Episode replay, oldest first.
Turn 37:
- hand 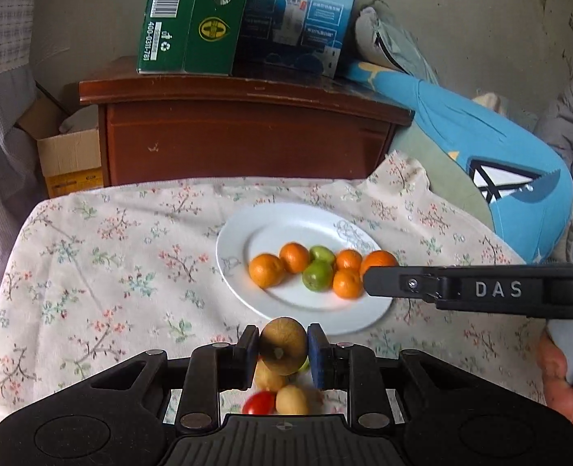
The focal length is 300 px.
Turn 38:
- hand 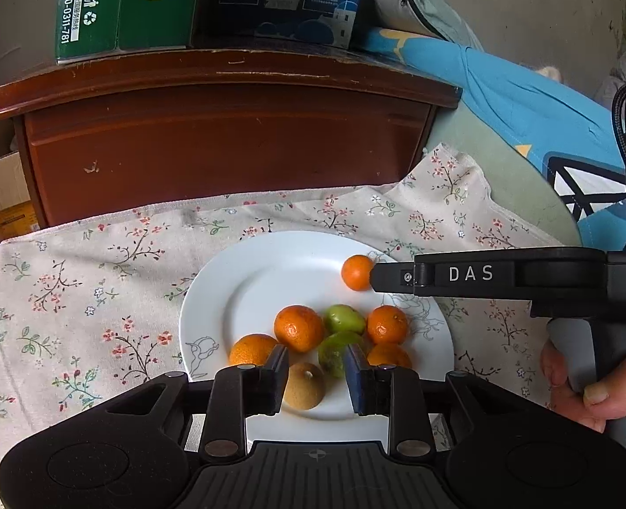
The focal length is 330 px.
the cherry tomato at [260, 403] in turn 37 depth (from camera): 190mm
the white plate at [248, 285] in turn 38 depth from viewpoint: 254mm
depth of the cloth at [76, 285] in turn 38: 223mm
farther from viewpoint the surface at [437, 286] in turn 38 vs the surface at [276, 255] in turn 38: the surface at [276, 255] in turn 38
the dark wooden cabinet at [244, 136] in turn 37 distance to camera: 399mm
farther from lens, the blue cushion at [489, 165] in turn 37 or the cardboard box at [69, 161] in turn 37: the cardboard box
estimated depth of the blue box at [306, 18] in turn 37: 496mm
